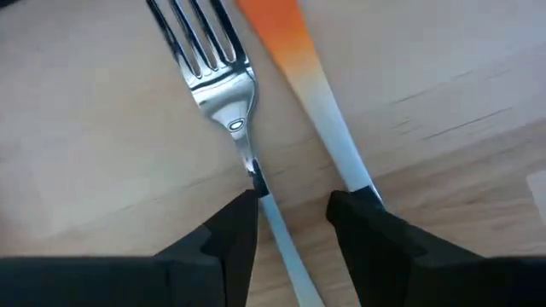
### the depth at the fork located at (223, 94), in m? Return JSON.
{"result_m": 0.103}

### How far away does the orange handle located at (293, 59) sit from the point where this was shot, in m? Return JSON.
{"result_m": 0.101}

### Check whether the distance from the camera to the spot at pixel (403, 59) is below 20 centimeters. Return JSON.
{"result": true}

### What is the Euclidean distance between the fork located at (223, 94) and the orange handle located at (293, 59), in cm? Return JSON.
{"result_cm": 2.9}

